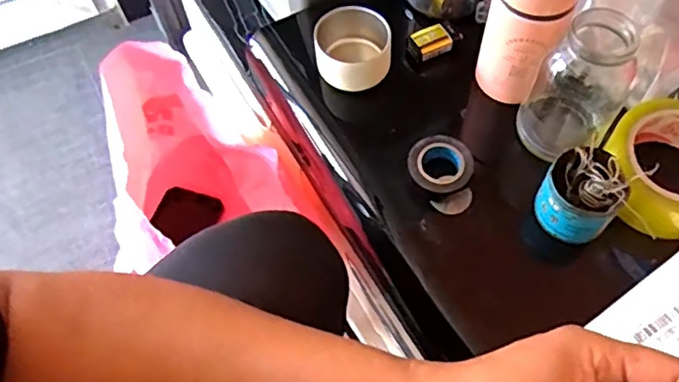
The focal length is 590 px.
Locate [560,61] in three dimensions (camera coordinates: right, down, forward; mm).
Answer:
(163, -96, 414)

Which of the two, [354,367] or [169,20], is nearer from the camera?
[354,367]

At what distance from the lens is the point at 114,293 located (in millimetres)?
313

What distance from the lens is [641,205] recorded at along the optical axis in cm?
42.9

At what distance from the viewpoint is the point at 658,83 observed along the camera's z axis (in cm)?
46.7

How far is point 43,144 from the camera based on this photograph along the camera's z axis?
0.986 meters

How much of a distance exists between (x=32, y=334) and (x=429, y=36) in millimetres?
389

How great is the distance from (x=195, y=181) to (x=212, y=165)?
0.121 ft

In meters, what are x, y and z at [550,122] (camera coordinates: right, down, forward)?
(0.170, -0.055, 0.455)

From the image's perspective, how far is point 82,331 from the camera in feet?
0.976

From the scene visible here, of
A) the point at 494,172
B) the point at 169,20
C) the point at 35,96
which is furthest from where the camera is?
the point at 35,96

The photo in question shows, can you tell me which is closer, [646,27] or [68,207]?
[646,27]

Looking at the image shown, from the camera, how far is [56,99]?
1.062 meters

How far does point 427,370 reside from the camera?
271mm

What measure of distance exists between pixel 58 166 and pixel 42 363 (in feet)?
2.530

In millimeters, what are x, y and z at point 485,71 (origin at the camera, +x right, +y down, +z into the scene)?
(127, -104, 497)

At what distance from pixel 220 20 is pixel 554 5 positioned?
430 mm

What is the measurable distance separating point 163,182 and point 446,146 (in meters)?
0.588

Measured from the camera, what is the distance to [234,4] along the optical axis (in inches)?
27.70

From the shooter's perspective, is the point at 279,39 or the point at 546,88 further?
the point at 279,39

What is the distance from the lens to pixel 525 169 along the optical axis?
0.521 m

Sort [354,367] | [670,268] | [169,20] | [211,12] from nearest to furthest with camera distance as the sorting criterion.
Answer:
[354,367]
[670,268]
[211,12]
[169,20]

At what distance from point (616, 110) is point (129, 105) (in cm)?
47.5
